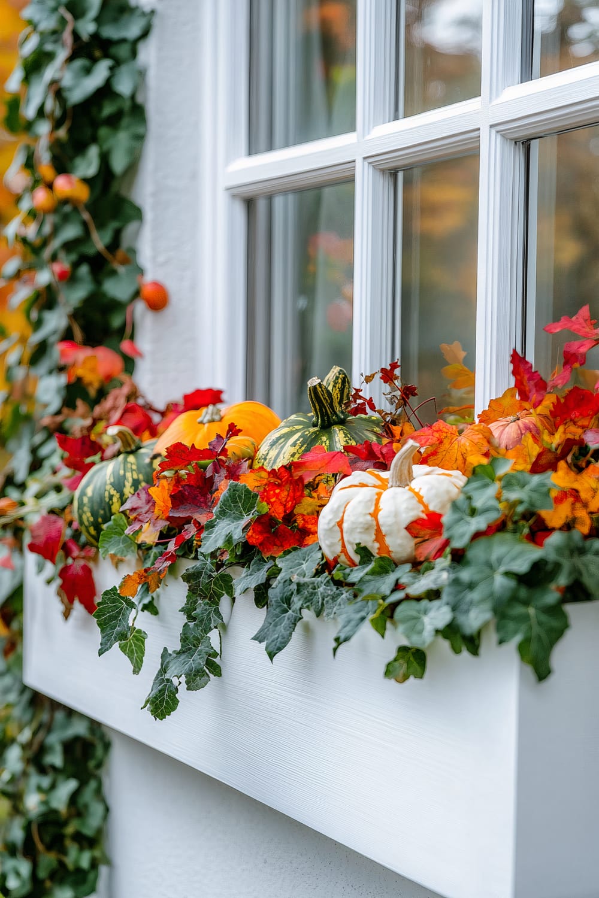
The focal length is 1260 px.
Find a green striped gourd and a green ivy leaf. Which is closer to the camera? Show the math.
Green striped gourd: at (320, 424), depth ≈ 105.4 cm
Green ivy leaf: at (487, 578), depth ≈ 79.7 cm
Compare the depths: 79.7 < 105.4
Answer: green ivy leaf
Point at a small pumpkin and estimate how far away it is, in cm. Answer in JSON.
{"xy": [384, 508], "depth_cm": 87.9}
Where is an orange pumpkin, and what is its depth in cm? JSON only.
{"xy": [218, 425], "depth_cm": 118.5}
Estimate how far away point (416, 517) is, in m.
0.873
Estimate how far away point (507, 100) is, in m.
1.061
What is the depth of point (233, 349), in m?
1.437
